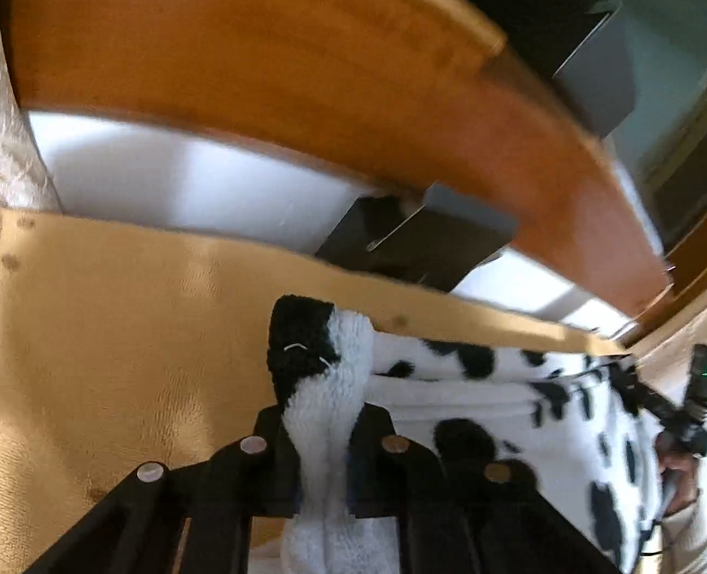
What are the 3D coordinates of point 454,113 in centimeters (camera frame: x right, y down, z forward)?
(5.7, -9.4, 16.0)

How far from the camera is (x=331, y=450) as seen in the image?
0.287 ft

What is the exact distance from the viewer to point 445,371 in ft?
0.560

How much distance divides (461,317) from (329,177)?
14.8 centimetres

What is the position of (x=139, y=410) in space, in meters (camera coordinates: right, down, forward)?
(-0.085, 0.050, 0.108)

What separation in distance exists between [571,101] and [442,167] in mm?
93

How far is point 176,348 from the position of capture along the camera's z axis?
5.21 inches

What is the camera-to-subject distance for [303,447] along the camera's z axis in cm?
8.7

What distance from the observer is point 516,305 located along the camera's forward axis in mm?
384

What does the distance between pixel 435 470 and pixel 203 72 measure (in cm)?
17.4

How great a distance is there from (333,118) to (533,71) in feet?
0.347

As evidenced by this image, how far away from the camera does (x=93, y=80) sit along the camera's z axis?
101 mm

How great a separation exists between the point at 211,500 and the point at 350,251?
168 mm

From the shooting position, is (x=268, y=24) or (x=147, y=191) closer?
(x=268, y=24)

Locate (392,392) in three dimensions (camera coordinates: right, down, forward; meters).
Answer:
(0.018, 0.047, 0.145)

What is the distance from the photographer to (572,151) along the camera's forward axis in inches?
7.35

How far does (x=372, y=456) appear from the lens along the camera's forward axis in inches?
3.11

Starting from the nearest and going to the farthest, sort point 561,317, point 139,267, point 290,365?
point 290,365 < point 139,267 < point 561,317

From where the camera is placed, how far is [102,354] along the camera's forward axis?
111mm

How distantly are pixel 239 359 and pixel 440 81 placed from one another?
0.169 m

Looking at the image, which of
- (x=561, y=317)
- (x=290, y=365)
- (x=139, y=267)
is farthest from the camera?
(x=561, y=317)

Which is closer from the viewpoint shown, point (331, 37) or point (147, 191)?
point (331, 37)

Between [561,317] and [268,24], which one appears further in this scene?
[561,317]
